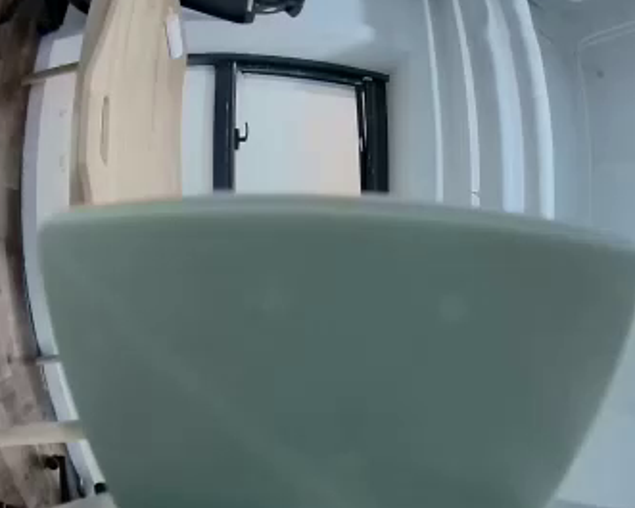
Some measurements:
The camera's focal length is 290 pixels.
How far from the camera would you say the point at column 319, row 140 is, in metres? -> 1.643 m.
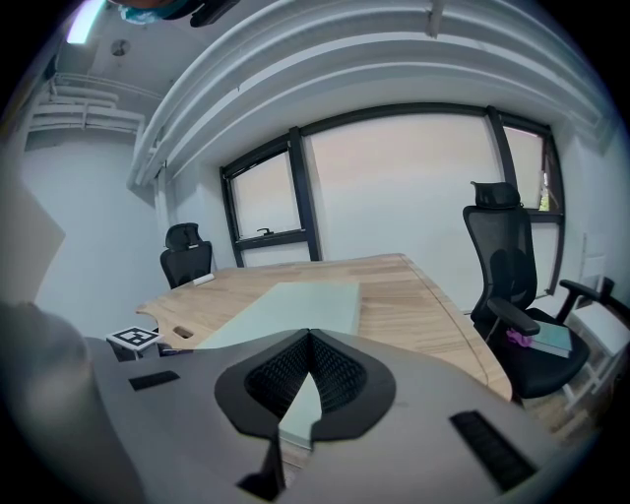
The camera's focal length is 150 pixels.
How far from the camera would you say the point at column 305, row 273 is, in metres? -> 0.708 m.
